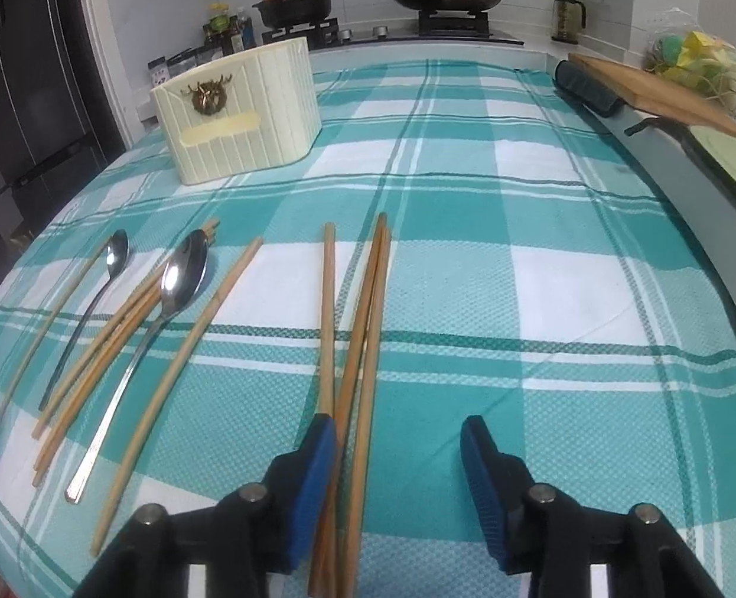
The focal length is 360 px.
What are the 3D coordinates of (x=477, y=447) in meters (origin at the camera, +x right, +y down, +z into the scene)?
(0.032, 0.044, 0.098)

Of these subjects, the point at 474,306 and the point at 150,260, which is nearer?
the point at 474,306

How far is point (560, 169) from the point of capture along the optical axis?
284 mm

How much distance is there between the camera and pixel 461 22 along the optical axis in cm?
70.7

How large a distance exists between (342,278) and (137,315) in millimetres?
149

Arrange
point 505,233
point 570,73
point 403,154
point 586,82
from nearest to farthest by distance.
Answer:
point 505,233
point 403,154
point 586,82
point 570,73

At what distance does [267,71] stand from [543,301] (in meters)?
0.297

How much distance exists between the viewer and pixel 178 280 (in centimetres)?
22.0

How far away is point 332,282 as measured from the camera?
8.37 inches

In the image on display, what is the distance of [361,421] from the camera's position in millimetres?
149

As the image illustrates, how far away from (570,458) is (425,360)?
8.1 cm

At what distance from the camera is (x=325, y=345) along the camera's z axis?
0.180 meters

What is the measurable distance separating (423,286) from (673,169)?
9.52 inches

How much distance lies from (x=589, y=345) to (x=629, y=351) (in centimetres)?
2.5

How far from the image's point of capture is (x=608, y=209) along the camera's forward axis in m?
0.239

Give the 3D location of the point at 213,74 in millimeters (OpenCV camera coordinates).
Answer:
(-148, -212, 271)

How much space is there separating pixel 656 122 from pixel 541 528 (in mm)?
351

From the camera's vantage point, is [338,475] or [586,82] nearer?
[338,475]

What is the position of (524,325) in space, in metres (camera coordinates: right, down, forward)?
(0.080, 0.013, 0.174)

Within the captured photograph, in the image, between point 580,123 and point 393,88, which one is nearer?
point 580,123

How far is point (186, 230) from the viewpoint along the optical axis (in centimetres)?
29.0

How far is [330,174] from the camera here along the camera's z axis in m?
0.318

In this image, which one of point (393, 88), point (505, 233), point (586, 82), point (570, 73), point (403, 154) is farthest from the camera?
point (393, 88)
